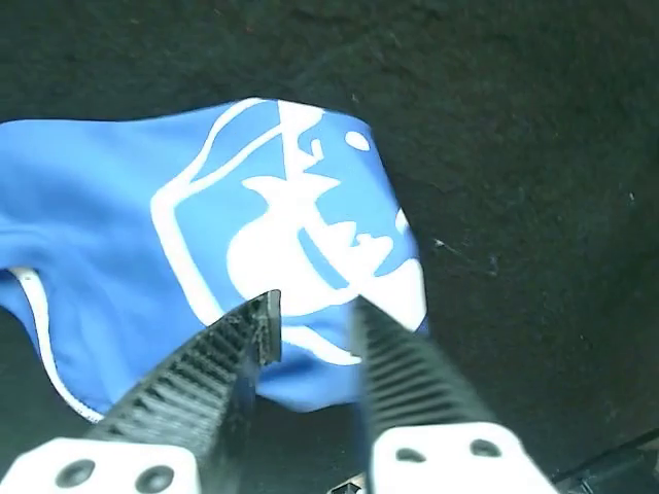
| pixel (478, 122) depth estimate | 22 cm |
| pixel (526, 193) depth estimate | 22 cm |
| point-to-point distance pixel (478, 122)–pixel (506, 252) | 6 cm |
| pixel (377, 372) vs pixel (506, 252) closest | pixel (377, 372) |
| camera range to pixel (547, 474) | 24 cm |
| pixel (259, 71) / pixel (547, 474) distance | 25 cm |
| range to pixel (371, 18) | 22 cm |
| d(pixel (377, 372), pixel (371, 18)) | 18 cm |
